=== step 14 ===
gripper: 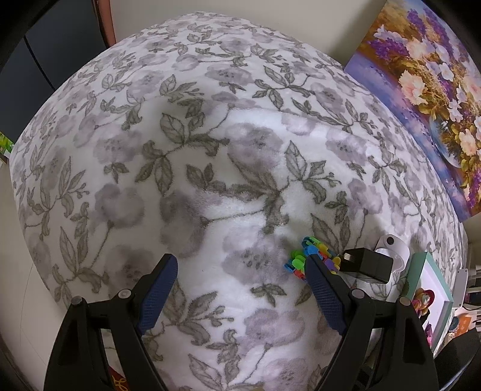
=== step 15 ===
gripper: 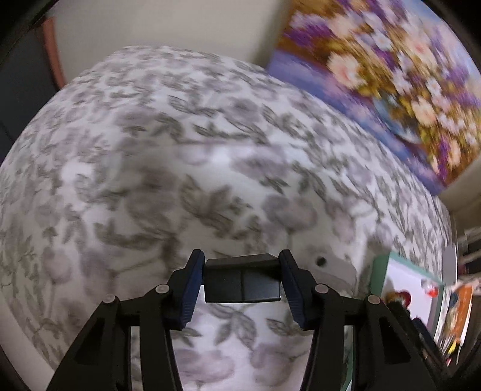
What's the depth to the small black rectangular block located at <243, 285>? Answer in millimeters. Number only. 107
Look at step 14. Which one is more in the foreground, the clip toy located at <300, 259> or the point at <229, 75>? clip toy located at <300, 259>
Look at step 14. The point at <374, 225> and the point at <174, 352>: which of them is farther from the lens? point at <374, 225>
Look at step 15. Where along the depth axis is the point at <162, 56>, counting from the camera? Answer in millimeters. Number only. 314
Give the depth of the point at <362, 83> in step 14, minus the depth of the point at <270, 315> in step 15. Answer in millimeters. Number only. 119
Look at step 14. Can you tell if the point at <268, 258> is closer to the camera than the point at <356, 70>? yes
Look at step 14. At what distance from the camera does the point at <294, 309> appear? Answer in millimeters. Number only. 161
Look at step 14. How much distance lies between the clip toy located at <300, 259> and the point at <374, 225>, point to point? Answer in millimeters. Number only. 134
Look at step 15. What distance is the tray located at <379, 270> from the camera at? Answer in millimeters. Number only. 181
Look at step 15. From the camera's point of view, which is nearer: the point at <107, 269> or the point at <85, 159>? point at <107, 269>
